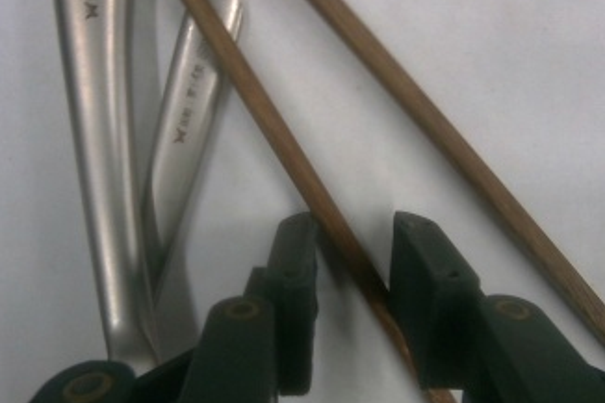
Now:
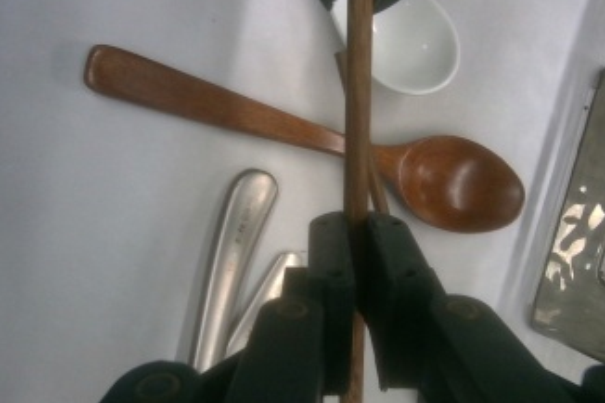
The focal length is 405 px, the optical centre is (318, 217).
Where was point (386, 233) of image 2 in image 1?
on the gripper
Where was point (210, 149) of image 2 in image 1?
out of view
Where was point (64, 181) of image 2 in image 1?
out of view
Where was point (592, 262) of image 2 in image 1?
out of view
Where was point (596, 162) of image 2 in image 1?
out of view
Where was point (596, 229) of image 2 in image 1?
out of view
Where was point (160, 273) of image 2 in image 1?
[12, 68]
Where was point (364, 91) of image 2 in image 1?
moved
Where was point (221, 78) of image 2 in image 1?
out of view
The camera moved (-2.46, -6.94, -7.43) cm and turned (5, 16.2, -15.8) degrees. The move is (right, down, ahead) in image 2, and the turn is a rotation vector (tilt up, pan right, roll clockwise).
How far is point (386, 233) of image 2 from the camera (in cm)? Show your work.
Match in image 1: it moves with the camera, so can't triangulate
Estimated depth ≈ 8.5 cm
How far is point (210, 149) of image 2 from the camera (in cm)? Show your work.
Match in image 1: out of view, so can't triangulate
Estimated depth ≈ 14.8 cm
